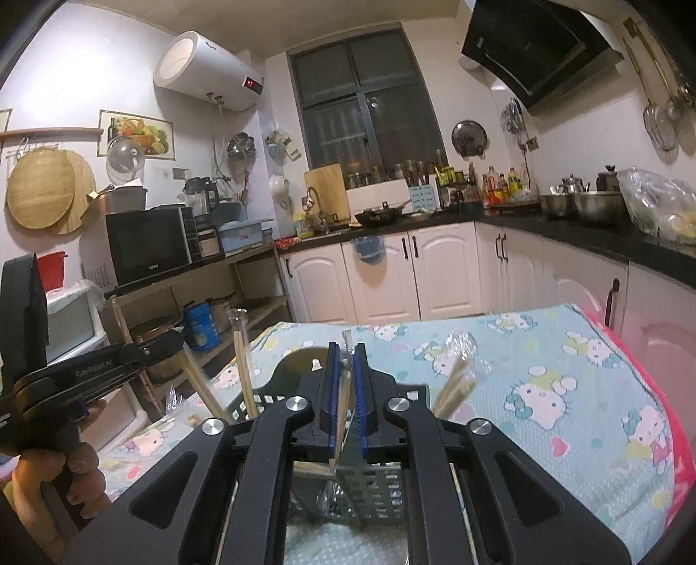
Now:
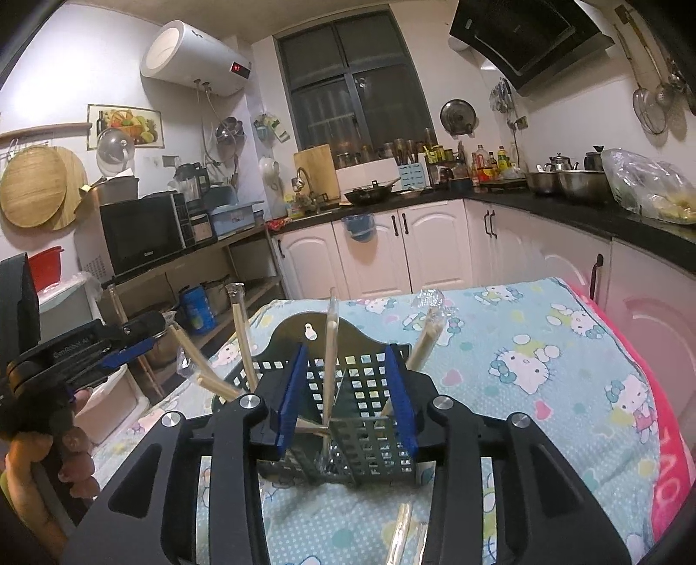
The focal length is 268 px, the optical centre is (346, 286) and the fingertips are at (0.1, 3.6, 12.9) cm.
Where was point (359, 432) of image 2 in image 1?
[368, 479]
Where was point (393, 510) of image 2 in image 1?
[399, 554]
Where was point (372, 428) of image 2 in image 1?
[383, 476]
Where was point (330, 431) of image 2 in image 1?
[337, 478]
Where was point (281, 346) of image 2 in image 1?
[284, 381]
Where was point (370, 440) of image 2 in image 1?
[380, 487]
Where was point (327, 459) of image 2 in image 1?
[330, 500]
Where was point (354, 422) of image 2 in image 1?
[363, 470]
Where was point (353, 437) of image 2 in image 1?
[361, 484]
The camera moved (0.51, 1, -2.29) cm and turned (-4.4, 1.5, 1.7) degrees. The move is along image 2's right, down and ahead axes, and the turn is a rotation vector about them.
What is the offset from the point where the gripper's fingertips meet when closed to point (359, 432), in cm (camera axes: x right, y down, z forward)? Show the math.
In image 1: (368, 479)
Lens distortion: too large to triangulate
Estimated depth ≈ 17.8 cm
Right of the camera ≈ 1.0 cm
Down from the camera ≈ 10.9 cm
From the fingertips = (right, down, depth) - fingertips = (1.0, 10.9, 17.8) - (0.1, 3.6, 12.9) = (0.9, 7.3, 4.9) cm
If I closed now, would that point be between the fingertips? no
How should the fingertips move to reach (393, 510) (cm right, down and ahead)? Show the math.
In image 1: (399, 554)
Lens distortion: too large to triangulate
Estimated depth ≈ 17.2 cm
Right of the camera ≈ 4.2 cm
Down from the camera ≈ 19.9 cm
From the fingertips = (right, down, depth) - fingertips = (4.2, 19.9, 17.2) - (0.1, 3.6, 12.9) = (4.1, 16.3, 4.3) cm
If I closed now, would that point be between the fingertips? no
